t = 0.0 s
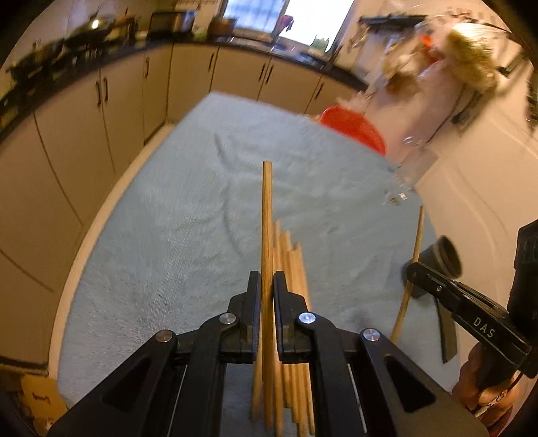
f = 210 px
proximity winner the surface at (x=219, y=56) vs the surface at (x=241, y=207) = the surface at (x=241, y=207)
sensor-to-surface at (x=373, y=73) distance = 41.2 inches
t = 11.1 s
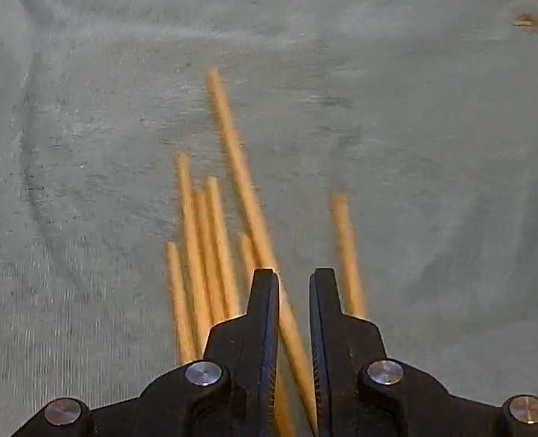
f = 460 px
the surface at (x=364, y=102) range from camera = 10.2 inches
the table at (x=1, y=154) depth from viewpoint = 7.8 inches
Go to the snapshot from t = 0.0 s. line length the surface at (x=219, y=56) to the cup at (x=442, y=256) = 62.1 inches
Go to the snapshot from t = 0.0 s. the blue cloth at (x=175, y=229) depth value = 9.3 inches
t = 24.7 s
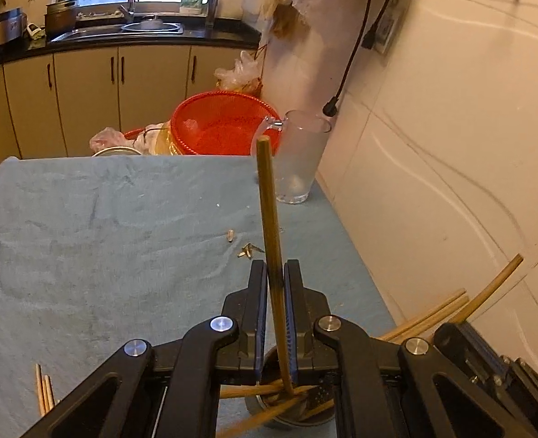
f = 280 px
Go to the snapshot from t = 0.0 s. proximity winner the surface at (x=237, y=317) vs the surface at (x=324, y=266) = the surface at (x=237, y=317)
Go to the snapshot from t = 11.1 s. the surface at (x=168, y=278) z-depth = 7.9 inches
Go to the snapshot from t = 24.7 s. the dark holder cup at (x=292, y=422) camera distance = 7.0 inches
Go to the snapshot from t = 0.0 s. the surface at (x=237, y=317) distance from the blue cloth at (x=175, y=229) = 7.6 inches
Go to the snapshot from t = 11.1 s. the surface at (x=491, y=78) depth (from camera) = 11.6 inches
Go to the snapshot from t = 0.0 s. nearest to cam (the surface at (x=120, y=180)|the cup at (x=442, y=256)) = the cup at (x=442, y=256)
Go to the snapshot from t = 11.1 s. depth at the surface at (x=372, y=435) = 2.8 inches
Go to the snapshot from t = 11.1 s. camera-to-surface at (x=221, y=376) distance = 3.2 inches
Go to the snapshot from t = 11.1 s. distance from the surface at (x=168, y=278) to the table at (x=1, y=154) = 4.1 inches
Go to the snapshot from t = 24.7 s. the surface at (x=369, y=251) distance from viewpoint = 23.4 inches
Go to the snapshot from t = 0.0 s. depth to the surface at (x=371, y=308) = 10.0 inches
